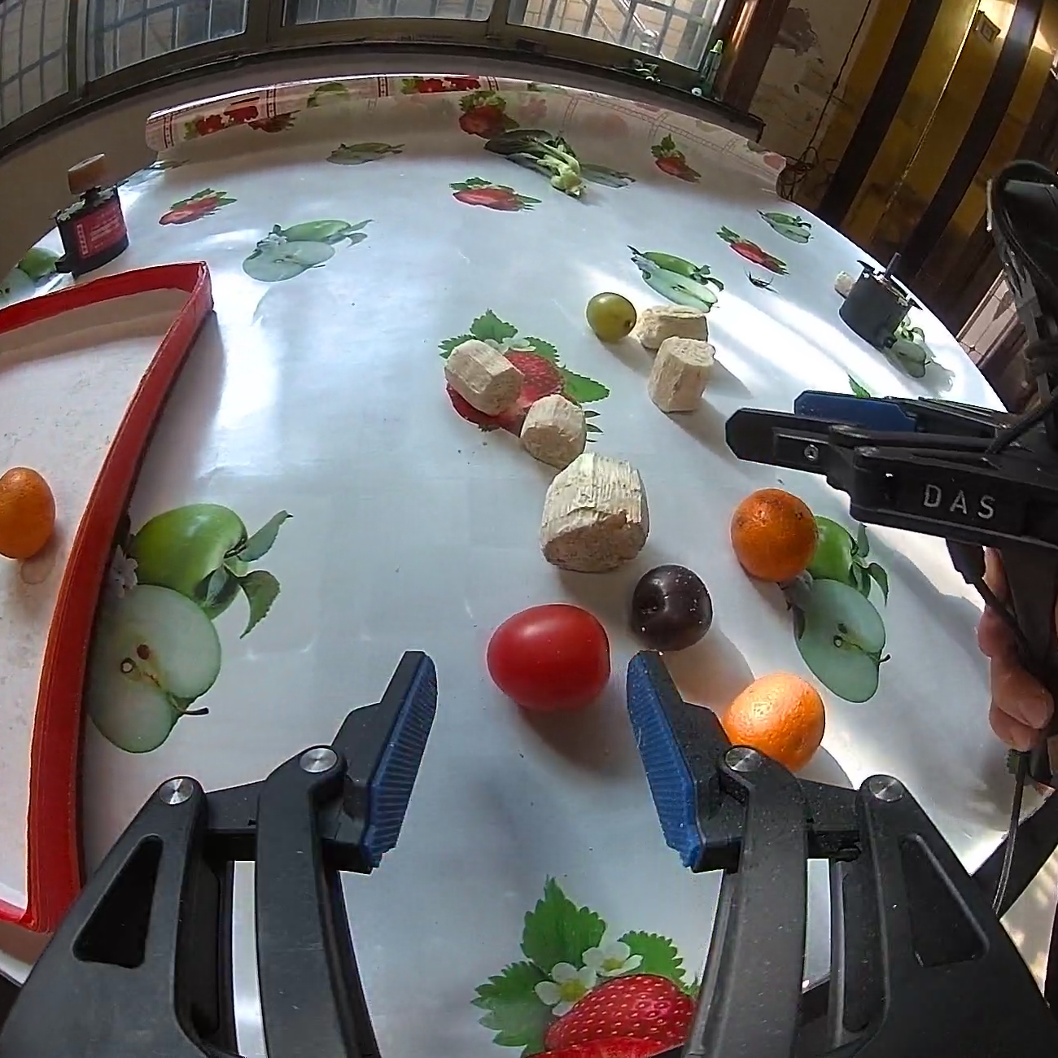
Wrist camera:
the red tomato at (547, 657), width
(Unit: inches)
About 1.3 in

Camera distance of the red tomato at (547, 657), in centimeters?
About 12.8 cm

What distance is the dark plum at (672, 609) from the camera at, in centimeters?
About 14.9 cm

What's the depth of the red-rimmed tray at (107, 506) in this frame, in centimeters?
About 12.7 cm

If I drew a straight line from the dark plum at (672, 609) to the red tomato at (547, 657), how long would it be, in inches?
About 1.8 in

